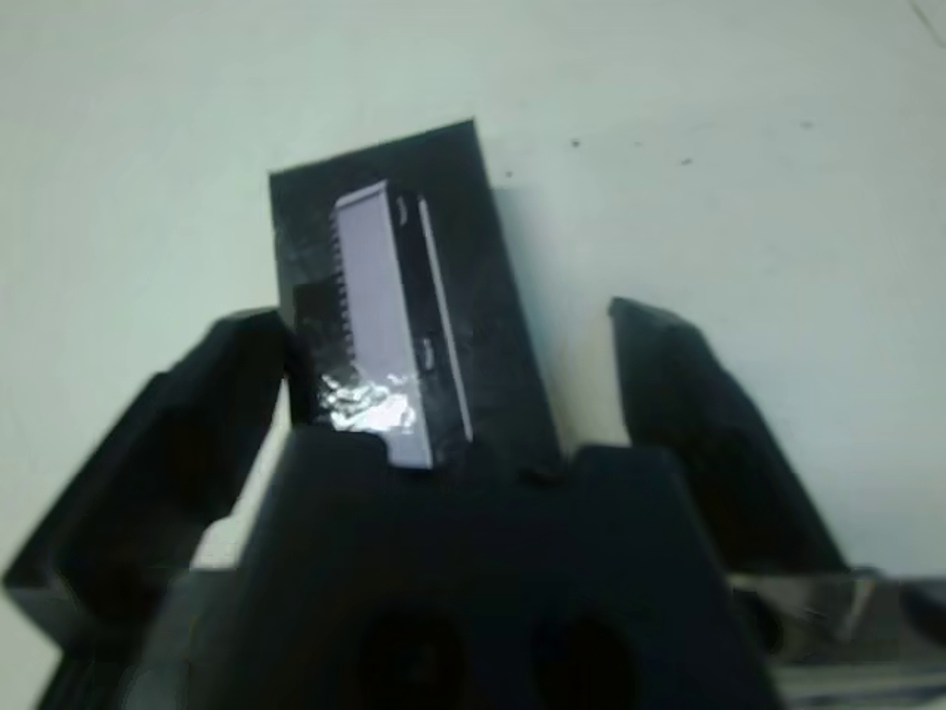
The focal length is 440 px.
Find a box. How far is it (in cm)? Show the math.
Location: (399, 296)
Endpoints: (308, 348), (516, 293)
Size in the image = √((516 − 308)² + (348 − 293)²) = 215 px
Real size ≈ 4.8 cm
Depth = focal length × real size / size in the image = 440 × 4.8 / 215 = 9.8 cm
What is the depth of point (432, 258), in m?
0.10
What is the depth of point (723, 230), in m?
0.12
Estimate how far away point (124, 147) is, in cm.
14.8
